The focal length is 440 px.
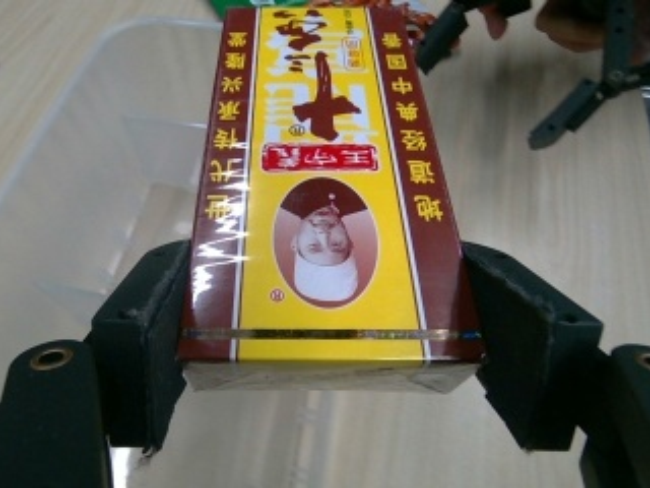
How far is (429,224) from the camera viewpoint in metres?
0.097

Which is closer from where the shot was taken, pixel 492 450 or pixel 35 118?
pixel 492 450

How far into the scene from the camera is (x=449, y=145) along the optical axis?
313mm

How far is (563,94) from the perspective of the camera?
0.344m

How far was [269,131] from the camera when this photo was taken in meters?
0.109

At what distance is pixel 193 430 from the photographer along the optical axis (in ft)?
0.691

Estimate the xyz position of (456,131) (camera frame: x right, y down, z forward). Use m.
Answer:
(0.091, -0.080, 0.320)

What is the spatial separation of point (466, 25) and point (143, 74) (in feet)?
0.647

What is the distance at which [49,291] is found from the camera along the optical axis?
191 mm

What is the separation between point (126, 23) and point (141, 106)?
0.147ft

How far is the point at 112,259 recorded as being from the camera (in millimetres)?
247

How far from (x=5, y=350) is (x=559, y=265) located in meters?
0.292

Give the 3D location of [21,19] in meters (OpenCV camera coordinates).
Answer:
(-0.267, -0.198, 0.362)

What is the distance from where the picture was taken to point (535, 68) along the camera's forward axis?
14.05 inches

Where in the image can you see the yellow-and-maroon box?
(326,194)

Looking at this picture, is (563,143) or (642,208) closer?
(642,208)

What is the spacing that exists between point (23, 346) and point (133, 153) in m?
0.123

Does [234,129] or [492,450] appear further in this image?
[492,450]
